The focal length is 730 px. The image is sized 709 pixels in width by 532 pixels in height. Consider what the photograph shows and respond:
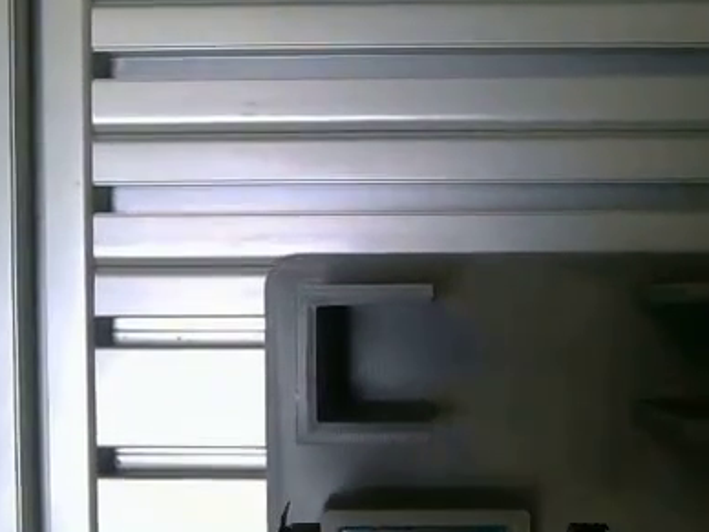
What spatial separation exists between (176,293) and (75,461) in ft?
0.20

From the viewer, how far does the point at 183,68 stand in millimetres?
224

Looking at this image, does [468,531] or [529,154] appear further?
[529,154]

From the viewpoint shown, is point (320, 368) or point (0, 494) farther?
point (0, 494)

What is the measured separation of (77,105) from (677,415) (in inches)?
7.68

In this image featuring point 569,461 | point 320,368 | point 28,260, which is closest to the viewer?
point 320,368

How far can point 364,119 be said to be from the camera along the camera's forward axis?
219 mm

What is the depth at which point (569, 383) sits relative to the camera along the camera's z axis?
204 millimetres

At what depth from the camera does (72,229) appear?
22.3cm

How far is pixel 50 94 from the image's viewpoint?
0.739 feet

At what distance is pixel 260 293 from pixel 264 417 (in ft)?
0.12

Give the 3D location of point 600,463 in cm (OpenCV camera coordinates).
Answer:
(7.1, 5.7, 20.2)

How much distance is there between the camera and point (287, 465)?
20.8 cm

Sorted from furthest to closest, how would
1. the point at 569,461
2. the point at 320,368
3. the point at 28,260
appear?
1. the point at 28,260
2. the point at 569,461
3. the point at 320,368

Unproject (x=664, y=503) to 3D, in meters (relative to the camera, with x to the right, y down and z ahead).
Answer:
(0.090, 0.069, 0.200)

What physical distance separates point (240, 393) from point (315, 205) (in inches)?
2.39

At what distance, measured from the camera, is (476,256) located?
0.688 ft

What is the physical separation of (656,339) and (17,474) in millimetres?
195

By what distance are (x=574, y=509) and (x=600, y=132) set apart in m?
0.11

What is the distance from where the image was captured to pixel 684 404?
0.20m

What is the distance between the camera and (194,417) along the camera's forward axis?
21.8 centimetres

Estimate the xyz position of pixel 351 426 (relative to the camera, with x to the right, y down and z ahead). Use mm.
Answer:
(-1, 38, 169)

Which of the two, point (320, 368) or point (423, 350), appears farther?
point (423, 350)
